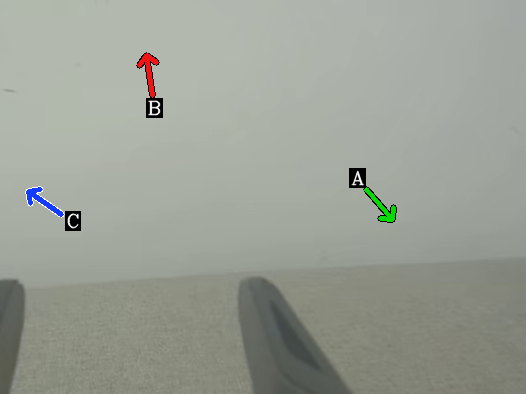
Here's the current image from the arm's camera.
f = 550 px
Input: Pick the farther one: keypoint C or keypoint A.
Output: Keypoint A.
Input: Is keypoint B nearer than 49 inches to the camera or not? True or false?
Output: True.
